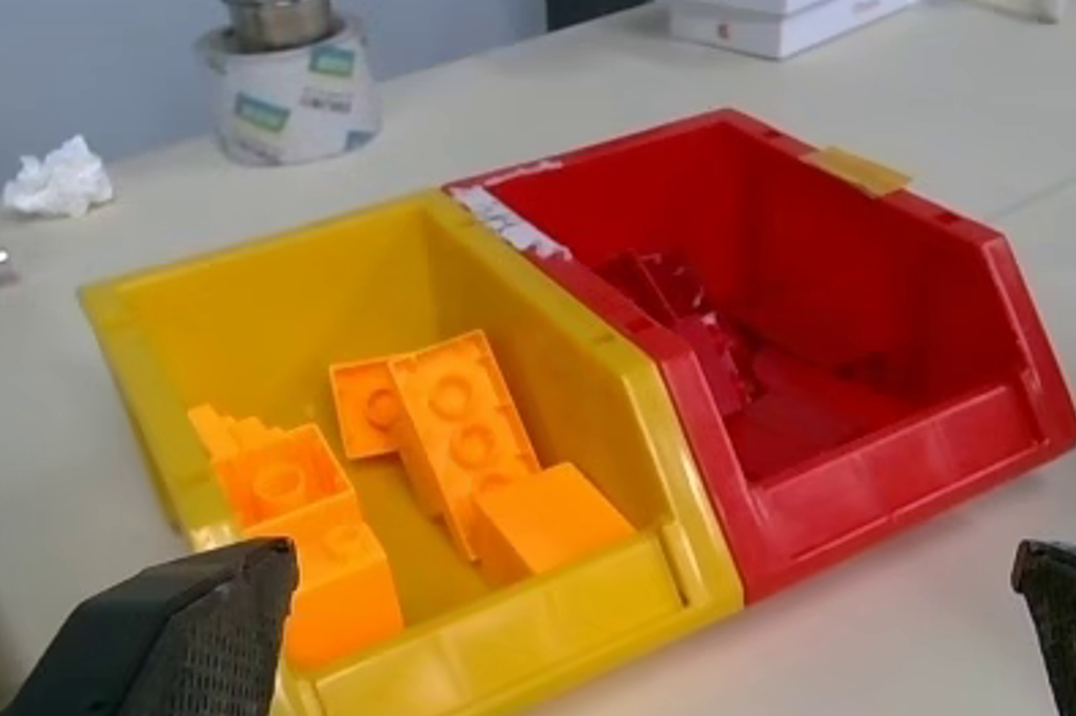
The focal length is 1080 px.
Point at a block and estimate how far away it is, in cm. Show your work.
Position in the image: (548, 521)
Endpoints: (478, 546), (605, 498)
Size in pixels = sqrt((605 - 478)^2 + (546 - 498)^2) = 136 px
Real size ≈ 3.6 cm
Distance from the camera = focal length * real size / size in pixels = 1080 * 3.6 / 136 = 28.6 cm
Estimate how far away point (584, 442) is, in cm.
28.3
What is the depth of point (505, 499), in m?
0.284
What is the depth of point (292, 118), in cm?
55.1
